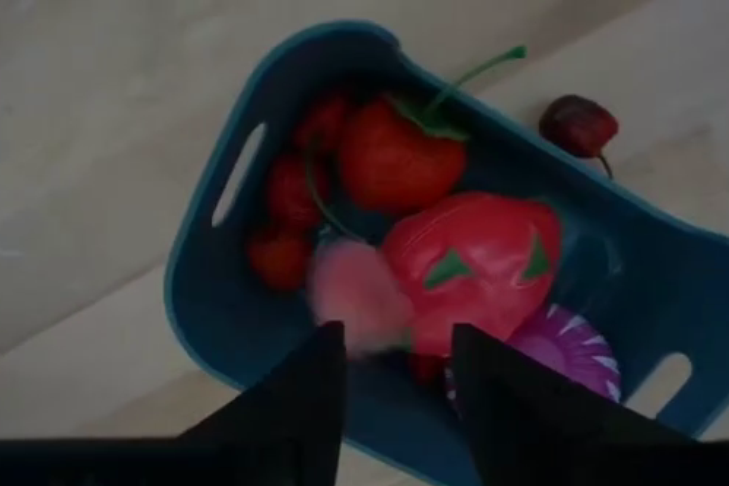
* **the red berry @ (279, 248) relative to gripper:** 37 millimeters to the left / 5 millimeters up / 62 millimeters forward
